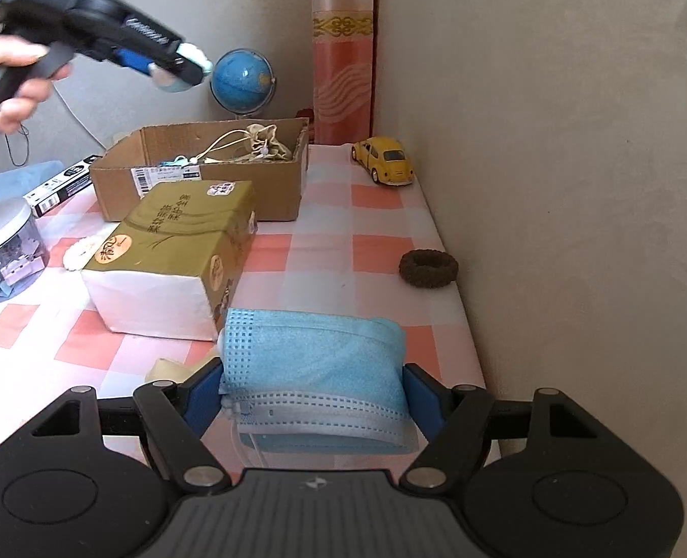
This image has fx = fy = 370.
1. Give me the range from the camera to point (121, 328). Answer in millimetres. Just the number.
239
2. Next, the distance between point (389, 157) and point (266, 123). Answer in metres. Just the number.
0.15
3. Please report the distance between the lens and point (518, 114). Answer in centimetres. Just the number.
20
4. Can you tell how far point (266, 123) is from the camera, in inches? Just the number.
17
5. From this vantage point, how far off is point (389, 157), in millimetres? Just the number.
428
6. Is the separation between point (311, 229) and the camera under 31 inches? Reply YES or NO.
YES
